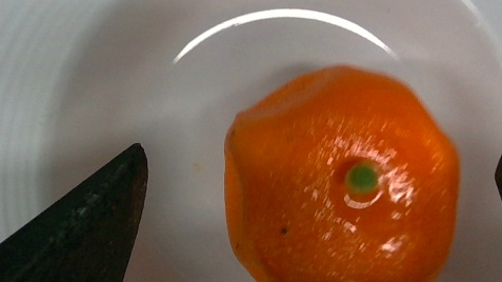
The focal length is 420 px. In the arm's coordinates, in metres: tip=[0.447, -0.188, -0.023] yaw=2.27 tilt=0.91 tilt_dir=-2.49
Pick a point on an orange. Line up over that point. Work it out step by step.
Orange: at (342, 195)
Going straight down, the gripper lands at: (320, 161)
Offset right in the picture ≈ 0.005 m
Offset up in the picture ≈ -0.008 m
Picture right, in the arm's axes = (cos(yaw), sin(yaw)) = (cos(2.27), sin(2.27)) = (-0.644, 0.765)
Picture up, in the arm's axes = (-sin(yaw), cos(yaw)) = (-0.765, -0.644)
Move = offset right * picture right + offset up * picture up = 0.005 * (-0.644, 0.765) + (-0.008) * (-0.765, -0.644) = (0.003, 0.009) m
Goal = tip + move = (0.447, -0.188) + (0.003, 0.009) = (0.450, -0.179) m
Length of the move = sqrt(0.003^2 + 0.009^2) = 0.009 m
Lined up already (within 0.02 m)? 0.009 < 0.02, so yes
